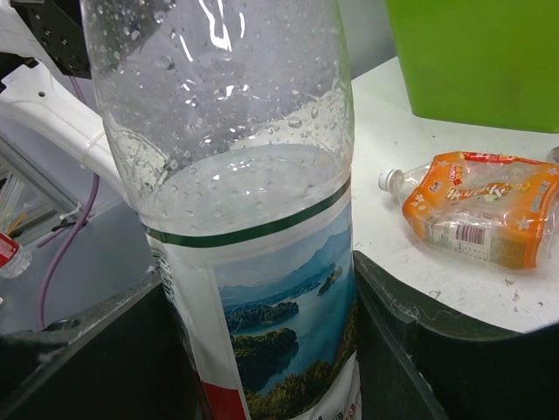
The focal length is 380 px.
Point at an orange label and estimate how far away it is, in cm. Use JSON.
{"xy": [475, 209], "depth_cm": 38.0}
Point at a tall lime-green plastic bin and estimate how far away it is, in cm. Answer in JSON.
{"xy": [508, 60], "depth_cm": 44.2}
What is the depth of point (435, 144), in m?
0.546
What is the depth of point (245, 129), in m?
0.084
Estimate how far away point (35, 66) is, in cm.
42.7
